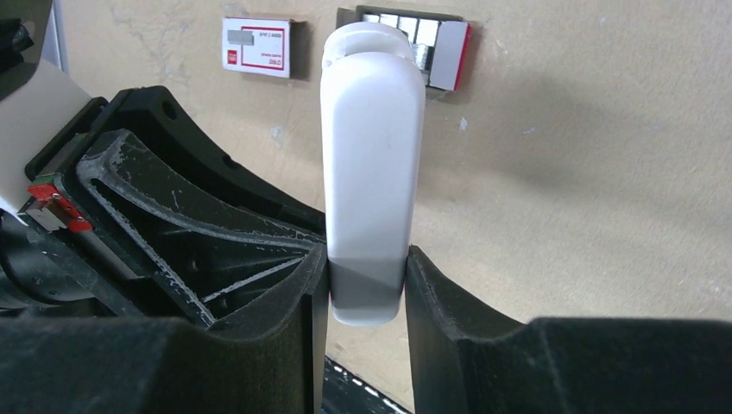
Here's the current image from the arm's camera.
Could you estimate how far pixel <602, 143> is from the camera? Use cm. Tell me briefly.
Around 18.9 cm.
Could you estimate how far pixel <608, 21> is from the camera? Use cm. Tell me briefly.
Around 17.4 cm.
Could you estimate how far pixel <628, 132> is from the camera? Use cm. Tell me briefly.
Around 18.2 cm.
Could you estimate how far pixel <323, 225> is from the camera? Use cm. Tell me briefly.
Around 17.8 cm.
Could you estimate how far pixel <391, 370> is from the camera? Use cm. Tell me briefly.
Around 30.5 cm.
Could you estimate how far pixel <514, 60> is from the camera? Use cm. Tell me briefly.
Around 19.9 cm.
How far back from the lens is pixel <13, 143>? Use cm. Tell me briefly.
Estimated at 11.4 cm.
